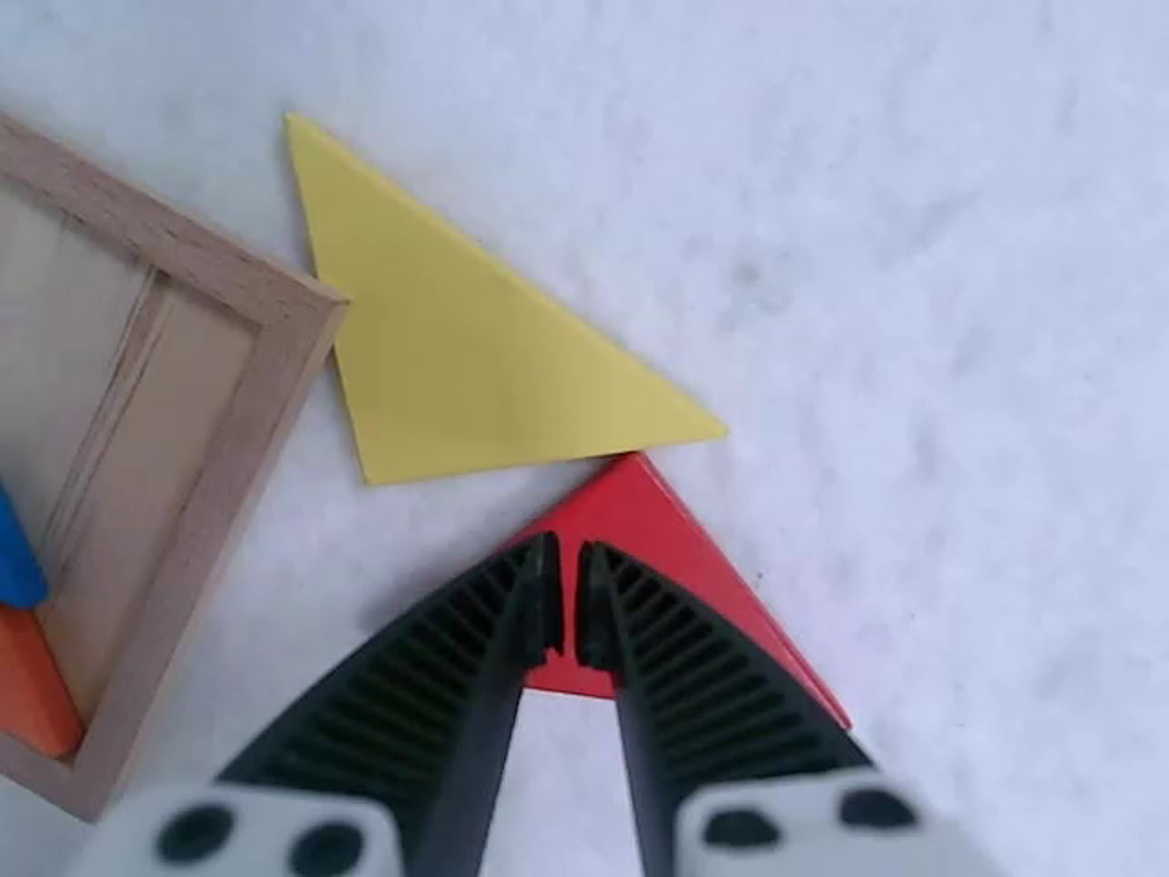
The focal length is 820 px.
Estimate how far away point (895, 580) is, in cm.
16.1
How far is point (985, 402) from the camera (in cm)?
15.3
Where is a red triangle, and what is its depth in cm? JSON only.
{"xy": [627, 510], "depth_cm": 15.6}
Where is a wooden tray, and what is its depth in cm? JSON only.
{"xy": [159, 348], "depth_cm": 15.8}
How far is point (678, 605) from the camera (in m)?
0.111
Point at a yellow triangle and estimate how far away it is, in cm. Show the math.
Position in the image: (468, 373)
Edge pixels: (364, 471), (510, 270)
Span in the image = sqrt((510 - 364)^2 + (471 - 270)^2) = 248 px
Physical span ≈ 4.7 cm
Depth = focal length * physical span / span in the image = 820 * 4.7 / 248 = 15.5 cm
